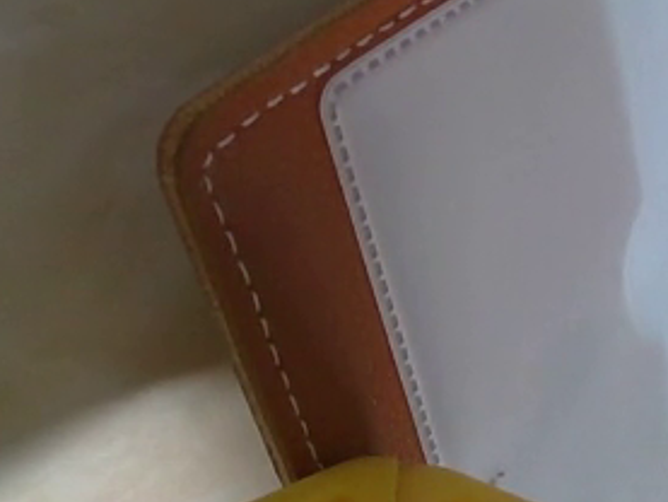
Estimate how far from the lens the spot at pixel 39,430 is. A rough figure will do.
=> 10cm
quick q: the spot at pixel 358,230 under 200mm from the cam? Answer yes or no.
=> yes
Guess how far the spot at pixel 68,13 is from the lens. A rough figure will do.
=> 9cm
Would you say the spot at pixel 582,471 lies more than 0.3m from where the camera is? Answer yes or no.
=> no
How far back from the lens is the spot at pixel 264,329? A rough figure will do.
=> 9cm
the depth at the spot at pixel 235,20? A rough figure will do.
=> 10cm
